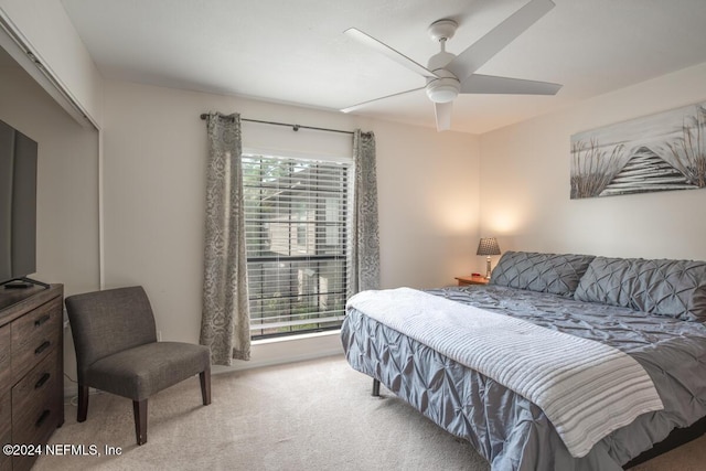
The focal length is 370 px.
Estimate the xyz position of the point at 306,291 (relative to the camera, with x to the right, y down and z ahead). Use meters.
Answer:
(-0.47, 0.56, 3.70)

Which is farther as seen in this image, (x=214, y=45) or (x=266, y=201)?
(x=266, y=201)

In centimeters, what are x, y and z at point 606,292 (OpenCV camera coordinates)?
(184, 42, 270)

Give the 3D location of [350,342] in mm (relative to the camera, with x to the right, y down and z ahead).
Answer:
(-21, 798, 2773)

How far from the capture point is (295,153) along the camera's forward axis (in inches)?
142

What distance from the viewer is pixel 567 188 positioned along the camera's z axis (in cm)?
362

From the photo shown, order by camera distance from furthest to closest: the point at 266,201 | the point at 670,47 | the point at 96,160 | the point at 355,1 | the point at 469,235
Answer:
the point at 469,235 > the point at 266,201 > the point at 96,160 > the point at 670,47 > the point at 355,1

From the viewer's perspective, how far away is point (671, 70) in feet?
9.09

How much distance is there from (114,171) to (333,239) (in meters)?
2.00

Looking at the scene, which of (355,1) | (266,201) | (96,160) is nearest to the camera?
(355,1)

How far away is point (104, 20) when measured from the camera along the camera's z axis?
215 centimetres

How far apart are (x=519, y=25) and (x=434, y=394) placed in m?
1.78

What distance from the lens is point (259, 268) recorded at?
3.50 meters

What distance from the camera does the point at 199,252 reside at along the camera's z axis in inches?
128

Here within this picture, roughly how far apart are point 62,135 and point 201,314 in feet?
5.68

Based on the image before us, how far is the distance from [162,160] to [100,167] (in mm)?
441

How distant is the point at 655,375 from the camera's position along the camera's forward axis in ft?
5.19

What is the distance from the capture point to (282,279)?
359 centimetres

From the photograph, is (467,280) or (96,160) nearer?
(96,160)

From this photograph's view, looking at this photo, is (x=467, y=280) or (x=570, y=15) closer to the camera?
(x=570, y=15)

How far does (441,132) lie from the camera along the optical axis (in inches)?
173

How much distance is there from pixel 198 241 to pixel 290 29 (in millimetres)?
1902

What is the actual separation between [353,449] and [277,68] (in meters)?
2.63
